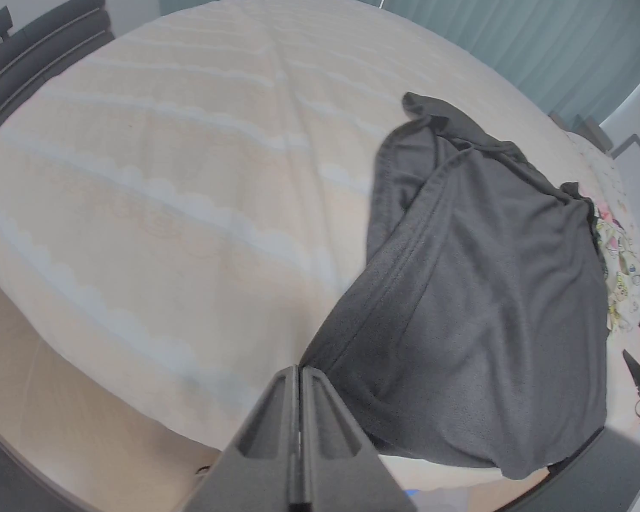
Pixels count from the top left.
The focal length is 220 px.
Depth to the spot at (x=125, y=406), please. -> approx. 3.1 inches
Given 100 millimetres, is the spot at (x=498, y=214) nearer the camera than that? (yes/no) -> no
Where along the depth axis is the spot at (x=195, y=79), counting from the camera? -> approx. 6.4 inches
